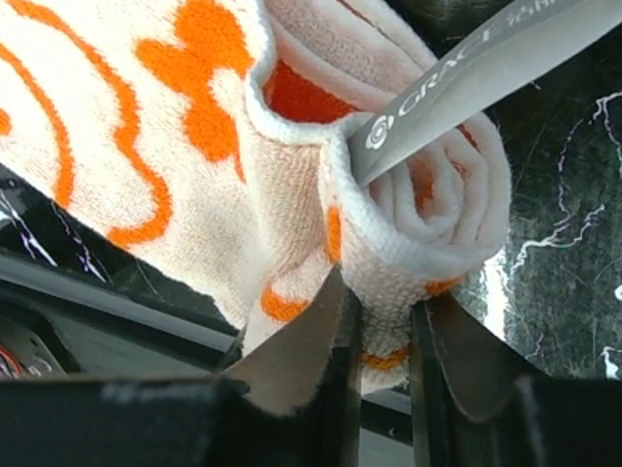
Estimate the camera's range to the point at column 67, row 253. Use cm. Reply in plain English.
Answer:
The point at column 67, row 253 sits 30.8 cm from the camera.
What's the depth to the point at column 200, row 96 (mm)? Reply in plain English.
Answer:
The camera sees the point at column 200, row 96 at a depth of 161 mm.
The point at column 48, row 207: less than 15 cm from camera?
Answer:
No
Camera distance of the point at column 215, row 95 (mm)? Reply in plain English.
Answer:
The distance between the lens and the point at column 215, row 95 is 157 mm.
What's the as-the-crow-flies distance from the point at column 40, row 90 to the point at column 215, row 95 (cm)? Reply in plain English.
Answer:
The distance from the point at column 40, row 90 to the point at column 215, row 95 is 6.9 cm.
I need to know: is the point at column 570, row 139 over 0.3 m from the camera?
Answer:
No
